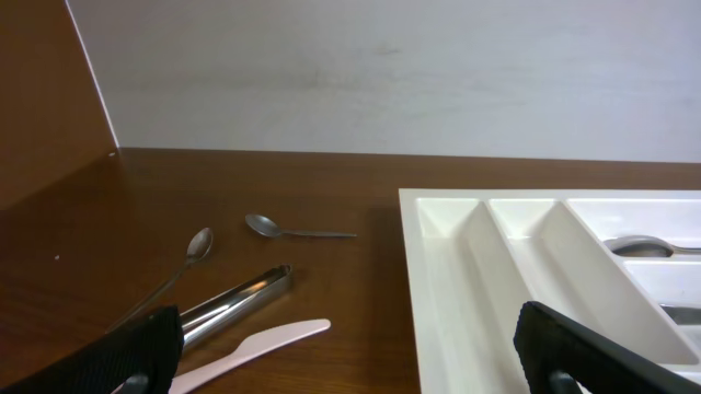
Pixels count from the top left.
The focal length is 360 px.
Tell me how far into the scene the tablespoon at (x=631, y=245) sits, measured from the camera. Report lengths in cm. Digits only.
37.6
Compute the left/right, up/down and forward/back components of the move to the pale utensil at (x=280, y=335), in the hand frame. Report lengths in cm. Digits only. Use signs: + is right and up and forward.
-5.8, -16.1, +14.4
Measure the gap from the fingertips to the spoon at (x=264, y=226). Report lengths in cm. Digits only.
34.2
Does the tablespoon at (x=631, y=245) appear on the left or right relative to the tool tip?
right
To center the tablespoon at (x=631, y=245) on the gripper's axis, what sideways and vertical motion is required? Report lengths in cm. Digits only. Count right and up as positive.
+29.9, -13.9
